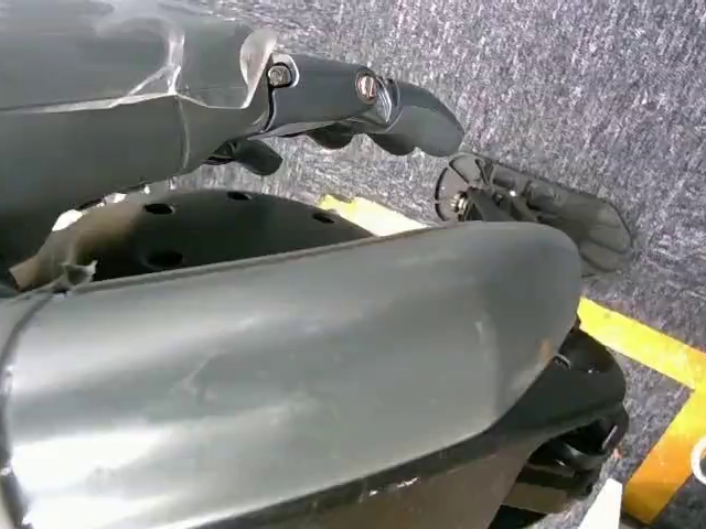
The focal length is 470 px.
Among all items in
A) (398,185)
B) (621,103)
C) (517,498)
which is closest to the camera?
(517,498)

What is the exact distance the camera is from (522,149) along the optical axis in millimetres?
560

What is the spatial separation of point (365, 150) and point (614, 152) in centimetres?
31.4

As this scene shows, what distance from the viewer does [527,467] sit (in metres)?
0.201

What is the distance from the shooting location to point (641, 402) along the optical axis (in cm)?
55.0

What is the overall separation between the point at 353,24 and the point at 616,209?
40.6 centimetres

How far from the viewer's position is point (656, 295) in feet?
1.696

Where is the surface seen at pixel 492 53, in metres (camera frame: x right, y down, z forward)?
(0.162, -0.246, 0.553)

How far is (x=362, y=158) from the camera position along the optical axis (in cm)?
68.2

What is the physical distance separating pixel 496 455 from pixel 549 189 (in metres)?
0.440

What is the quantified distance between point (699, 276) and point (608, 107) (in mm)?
199

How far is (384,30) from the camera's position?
24.27 inches

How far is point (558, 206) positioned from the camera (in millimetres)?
540

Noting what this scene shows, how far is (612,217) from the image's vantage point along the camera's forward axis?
1.690 feet

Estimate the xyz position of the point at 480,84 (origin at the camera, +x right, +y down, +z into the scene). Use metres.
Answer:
(0.152, -0.216, 0.568)

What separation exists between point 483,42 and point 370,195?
245 millimetres

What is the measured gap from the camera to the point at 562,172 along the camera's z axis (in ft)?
1.775

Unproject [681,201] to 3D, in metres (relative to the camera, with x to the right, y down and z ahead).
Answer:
(0.333, -0.065, 0.486)

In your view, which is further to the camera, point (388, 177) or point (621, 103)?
point (388, 177)

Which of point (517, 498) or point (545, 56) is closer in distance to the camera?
point (517, 498)

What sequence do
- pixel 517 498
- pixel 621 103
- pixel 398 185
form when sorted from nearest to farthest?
pixel 517 498 → pixel 621 103 → pixel 398 185

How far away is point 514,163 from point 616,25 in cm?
16.6
